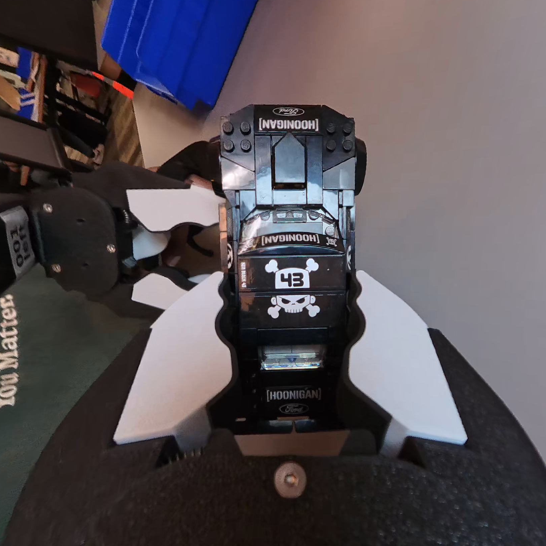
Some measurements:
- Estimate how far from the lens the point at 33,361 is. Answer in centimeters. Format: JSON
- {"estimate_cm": 27.1}
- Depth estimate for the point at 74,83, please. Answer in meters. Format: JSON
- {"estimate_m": 4.243}
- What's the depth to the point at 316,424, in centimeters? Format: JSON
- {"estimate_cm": 12.3}
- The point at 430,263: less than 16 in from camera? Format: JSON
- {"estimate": true}
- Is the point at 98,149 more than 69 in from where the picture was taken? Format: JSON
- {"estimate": true}
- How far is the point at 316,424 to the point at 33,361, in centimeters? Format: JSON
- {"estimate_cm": 29.0}
